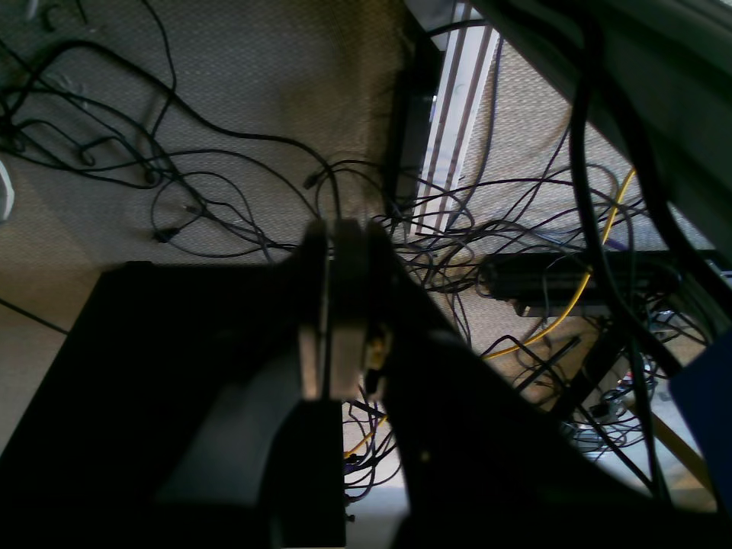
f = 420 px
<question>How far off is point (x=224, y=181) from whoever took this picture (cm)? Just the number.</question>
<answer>68.4</answer>
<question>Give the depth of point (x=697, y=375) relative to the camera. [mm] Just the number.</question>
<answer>157</answer>
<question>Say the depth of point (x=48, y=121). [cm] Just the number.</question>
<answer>60.2</answer>
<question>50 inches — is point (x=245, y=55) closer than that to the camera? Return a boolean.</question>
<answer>true</answer>
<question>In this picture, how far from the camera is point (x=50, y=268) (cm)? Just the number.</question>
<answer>81.3</answer>
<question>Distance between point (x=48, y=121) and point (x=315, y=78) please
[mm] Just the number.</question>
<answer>418</answer>
